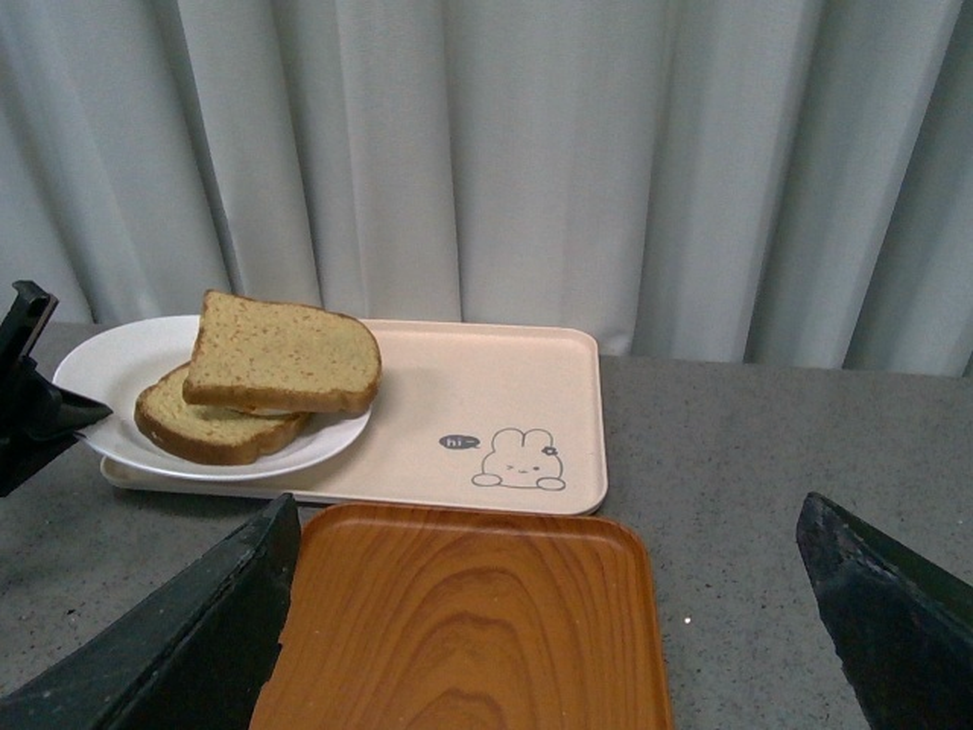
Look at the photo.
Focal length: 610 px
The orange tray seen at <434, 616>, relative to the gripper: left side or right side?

left

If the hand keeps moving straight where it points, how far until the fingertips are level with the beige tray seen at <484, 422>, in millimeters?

351 millimeters

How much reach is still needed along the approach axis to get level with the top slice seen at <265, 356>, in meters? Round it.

0.33 meters

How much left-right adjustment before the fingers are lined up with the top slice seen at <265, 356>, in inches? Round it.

7 inches to the left

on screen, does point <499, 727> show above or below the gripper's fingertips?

below

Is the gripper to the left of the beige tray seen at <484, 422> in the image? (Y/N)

N

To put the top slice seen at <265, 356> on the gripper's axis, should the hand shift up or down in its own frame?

down

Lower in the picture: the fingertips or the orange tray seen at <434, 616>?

the orange tray seen at <434, 616>

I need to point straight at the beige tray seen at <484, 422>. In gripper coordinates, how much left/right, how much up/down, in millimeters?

12 millimeters to the left, 227 millimeters down

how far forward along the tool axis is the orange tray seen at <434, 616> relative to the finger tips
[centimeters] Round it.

16 centimeters

